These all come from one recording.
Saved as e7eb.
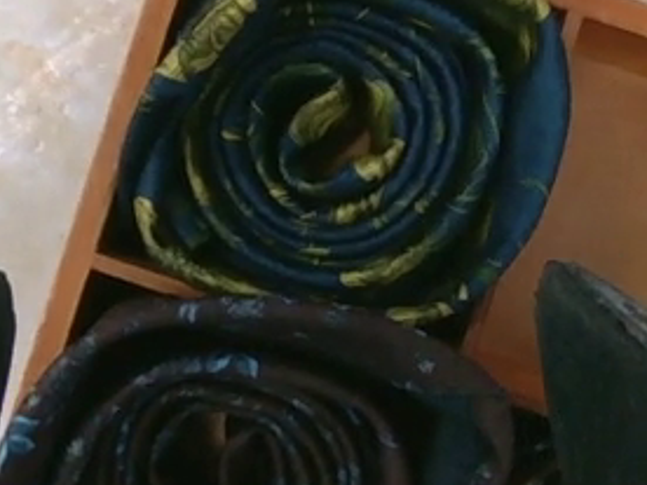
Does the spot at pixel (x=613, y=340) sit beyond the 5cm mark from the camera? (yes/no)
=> yes
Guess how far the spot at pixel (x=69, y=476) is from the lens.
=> 20.5cm
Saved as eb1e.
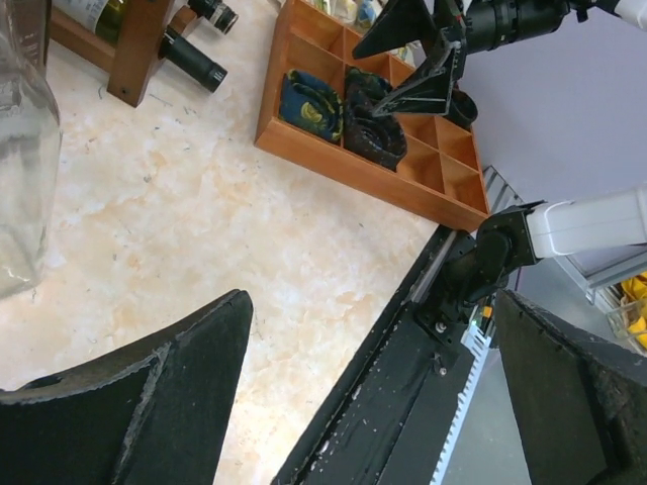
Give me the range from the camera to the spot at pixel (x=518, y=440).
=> 51.0cm
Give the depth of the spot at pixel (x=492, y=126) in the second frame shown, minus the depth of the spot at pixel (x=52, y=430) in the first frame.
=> 55.0cm
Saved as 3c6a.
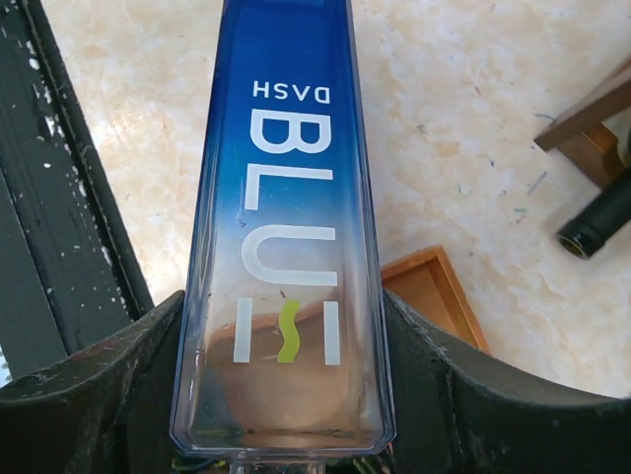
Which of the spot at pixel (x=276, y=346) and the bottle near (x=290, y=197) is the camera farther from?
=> the bottle near (x=290, y=197)
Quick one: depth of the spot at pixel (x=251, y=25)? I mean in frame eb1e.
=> 61.3cm
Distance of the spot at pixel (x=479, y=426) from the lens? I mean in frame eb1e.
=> 49.0cm
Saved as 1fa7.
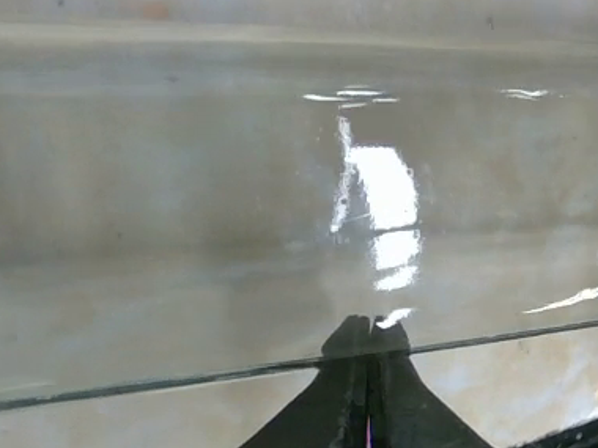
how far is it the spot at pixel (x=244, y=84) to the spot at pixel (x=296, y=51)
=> 1.3cm
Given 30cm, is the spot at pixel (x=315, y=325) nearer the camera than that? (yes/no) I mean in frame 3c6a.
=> yes
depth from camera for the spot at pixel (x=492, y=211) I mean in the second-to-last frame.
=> 35.1cm
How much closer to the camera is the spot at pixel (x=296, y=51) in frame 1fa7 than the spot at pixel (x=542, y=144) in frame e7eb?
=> 6.0cm
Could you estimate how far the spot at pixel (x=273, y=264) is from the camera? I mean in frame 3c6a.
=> 12.6cm
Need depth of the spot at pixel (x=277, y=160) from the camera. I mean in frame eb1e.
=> 52.3cm
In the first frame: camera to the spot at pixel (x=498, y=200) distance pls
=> 21.0cm
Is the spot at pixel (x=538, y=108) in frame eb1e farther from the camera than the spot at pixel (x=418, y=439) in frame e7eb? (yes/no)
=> yes
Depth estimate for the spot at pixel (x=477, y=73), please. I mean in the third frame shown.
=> 35.9cm
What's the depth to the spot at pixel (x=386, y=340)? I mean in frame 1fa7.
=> 12.9cm
